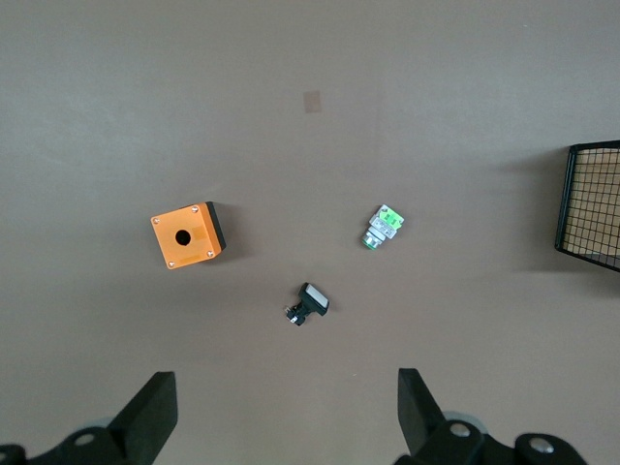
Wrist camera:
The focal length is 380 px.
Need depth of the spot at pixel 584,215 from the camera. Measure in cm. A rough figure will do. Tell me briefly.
Approximately 54 cm.

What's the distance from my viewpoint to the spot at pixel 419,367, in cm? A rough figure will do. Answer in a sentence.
The camera is 61 cm from the spot at pixel 419,367.

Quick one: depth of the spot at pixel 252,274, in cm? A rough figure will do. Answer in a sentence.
The spot at pixel 252,274 sits about 59 cm away.

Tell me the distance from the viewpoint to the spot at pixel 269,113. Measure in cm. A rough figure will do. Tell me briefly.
Depth: 54 cm.

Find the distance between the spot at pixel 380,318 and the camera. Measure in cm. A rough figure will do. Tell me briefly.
Roughly 60 cm from the viewpoint.

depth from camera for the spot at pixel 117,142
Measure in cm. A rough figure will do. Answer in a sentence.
It's roughly 56 cm from the lens.

